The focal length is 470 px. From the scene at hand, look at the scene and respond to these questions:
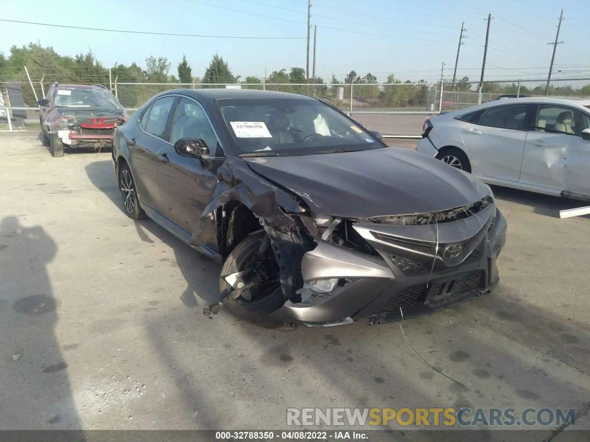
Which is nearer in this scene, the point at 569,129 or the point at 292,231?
the point at 292,231

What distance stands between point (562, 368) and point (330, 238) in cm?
167

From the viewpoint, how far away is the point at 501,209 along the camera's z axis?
656 cm

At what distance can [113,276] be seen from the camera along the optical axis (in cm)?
434

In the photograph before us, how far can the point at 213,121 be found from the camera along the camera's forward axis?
156 inches

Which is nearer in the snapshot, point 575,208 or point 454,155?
point 575,208

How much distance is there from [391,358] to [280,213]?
3.88 feet

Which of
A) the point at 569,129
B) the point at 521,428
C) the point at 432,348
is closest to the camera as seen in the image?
the point at 521,428

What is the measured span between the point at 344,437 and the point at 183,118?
10.6 feet

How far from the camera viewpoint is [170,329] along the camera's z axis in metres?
3.40

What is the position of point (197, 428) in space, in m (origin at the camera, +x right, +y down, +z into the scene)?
(-0.51, 1.08, 2.43)

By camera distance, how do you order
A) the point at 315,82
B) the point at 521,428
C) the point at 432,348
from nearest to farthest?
the point at 521,428 < the point at 432,348 < the point at 315,82

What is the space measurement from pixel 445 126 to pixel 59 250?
19.5ft

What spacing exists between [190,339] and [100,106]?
9.99 meters

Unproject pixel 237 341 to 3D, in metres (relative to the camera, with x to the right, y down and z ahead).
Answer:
(-0.40, 0.84, 3.22)

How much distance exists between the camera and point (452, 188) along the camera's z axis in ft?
10.8

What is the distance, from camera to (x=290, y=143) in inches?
157

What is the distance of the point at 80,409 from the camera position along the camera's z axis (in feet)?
8.41

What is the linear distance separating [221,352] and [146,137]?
2893 mm

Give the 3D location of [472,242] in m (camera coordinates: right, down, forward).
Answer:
(1.14, 0.14, 3.01)

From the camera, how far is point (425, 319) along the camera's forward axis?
11.5 feet

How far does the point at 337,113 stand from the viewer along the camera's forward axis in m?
4.80

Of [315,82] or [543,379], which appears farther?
[315,82]
